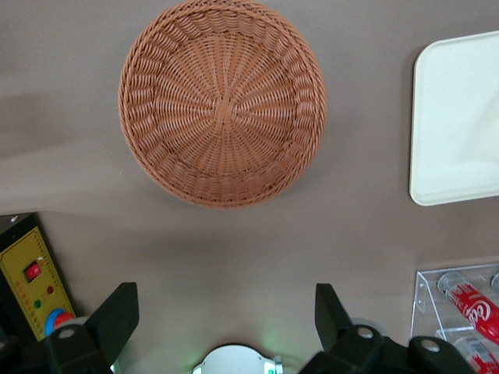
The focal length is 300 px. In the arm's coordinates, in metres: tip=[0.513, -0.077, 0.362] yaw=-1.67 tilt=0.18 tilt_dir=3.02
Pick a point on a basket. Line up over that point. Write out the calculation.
Basket: at (221, 102)
Spot straight below the gripper: (243, 150)
Error right in the picture ≈ -0.031 m
Error up in the picture ≈ 0.075 m
Picture right, in the arm's axes = (cos(yaw), sin(yaw)) = (cos(-1.67), sin(-1.67)) = (-0.099, -0.995)
Picture up, in the arm's axes = (-sin(yaw), cos(yaw)) = (0.995, -0.099)
Move = error right · picture right + error up · picture up = -0.031 · (-0.099, -0.995) + 0.075 · (0.995, -0.099) = (0.078, 0.023) m
Goal = tip + move = (0.513, -0.077) + (0.078, 0.023) = (0.591, -0.054) m
Length of the move = √(0.078² + 0.023²) = 0.081 m
Lined up before moving (within 0.02 m)? 0.081 ≥ 0.02, so no
